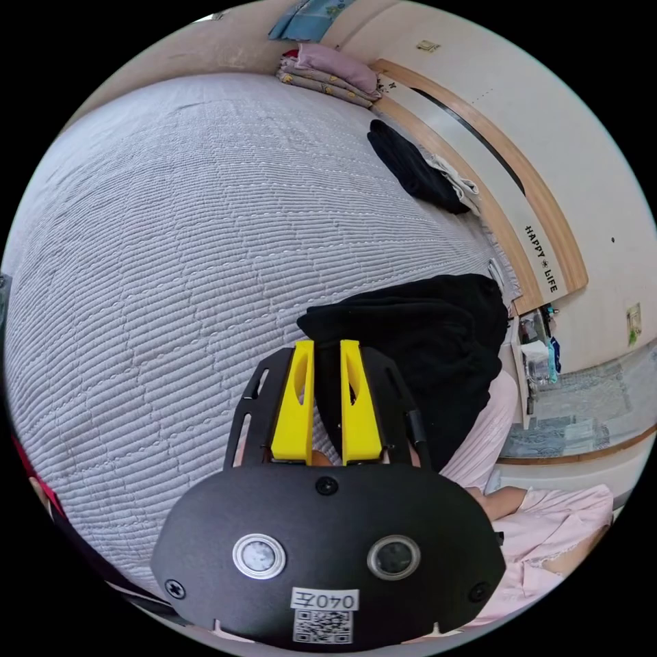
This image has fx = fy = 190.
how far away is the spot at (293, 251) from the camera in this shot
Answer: Around 25.2 cm
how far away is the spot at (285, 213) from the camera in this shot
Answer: Around 26.5 cm
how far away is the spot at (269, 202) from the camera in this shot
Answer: Around 25.7 cm
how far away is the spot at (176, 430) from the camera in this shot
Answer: Around 13.7 cm
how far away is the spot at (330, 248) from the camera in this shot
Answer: Around 28.7 cm
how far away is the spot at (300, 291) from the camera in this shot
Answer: Around 24.1 cm
